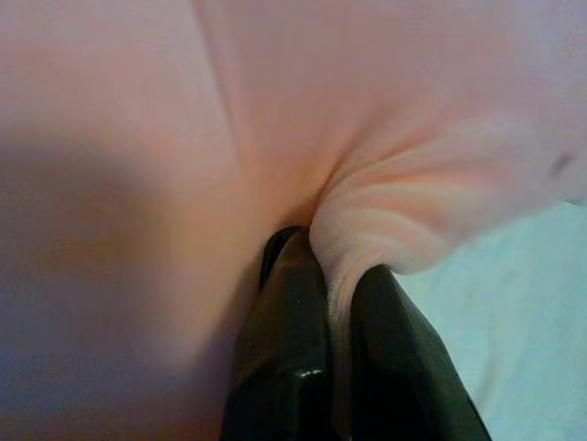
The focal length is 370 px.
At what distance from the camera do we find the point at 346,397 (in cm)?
6.3

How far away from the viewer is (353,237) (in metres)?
0.08

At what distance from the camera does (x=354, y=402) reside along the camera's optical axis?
0.206 ft

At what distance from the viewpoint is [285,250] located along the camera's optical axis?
0.08m

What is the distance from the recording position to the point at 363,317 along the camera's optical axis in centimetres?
6.3

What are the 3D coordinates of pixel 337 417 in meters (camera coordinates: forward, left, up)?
(0.063, -0.008, -0.034)

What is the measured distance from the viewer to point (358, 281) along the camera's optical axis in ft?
0.23

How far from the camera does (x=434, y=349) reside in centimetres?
6.1

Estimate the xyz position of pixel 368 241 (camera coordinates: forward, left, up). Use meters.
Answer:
(0.079, -0.016, -0.005)

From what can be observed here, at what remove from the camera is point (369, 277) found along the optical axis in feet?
0.23

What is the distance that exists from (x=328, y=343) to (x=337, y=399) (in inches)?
0.46

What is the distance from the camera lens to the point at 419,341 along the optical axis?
0.197 feet

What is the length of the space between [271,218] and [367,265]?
0.03 m

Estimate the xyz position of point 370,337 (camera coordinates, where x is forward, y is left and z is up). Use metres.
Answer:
(0.061, -0.013, -0.020)
